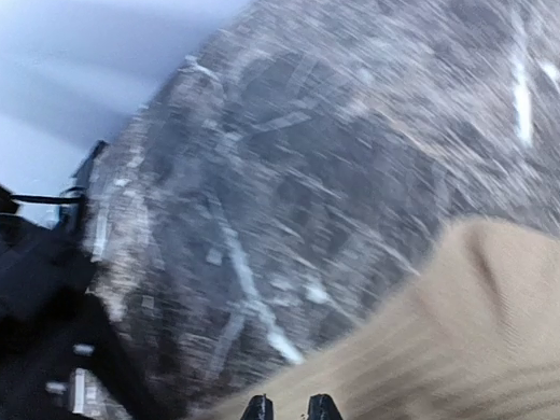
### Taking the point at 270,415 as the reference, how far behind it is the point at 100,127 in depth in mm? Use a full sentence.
The point at 100,127 is farther from the camera than the point at 270,415 by 413 millimeters.

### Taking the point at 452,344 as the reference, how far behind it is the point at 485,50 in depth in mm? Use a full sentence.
The point at 485,50 is farther from the camera than the point at 452,344 by 49 millimeters.

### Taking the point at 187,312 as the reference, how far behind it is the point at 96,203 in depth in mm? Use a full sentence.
The point at 96,203 is farther from the camera than the point at 187,312 by 187 millimeters.

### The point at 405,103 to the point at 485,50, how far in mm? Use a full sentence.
The straight-line distance between the point at 405,103 and the point at 485,50 is 50 millimeters.

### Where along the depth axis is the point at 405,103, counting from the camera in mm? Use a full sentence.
The distance from the camera to the point at 405,103 comes out to 165 millimeters.

